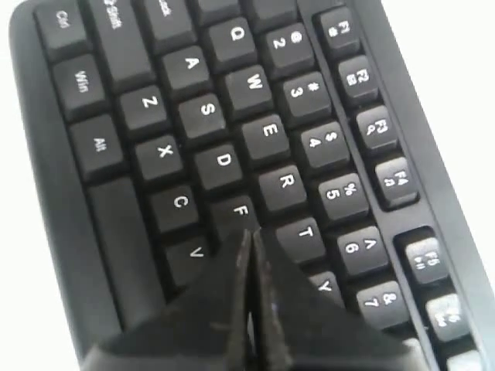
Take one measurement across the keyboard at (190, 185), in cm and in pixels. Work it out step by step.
Real span ~ 14.6 cm
Edge pixels: (37, 185), (451, 185)
Apparent span = 451 - 37 = 414 px
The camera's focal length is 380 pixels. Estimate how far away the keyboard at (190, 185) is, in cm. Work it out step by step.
Distance from the camera = focal length * real span / apparent span = 380 * 14.6 / 414 = 13.4 cm
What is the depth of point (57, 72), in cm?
13.9
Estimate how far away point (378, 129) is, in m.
0.13
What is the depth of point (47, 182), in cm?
13.8
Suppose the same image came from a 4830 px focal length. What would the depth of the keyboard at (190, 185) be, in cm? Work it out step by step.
Distance from the camera = focal length * real span / apparent span = 4830 * 14.6 / 414 = 170.3 cm
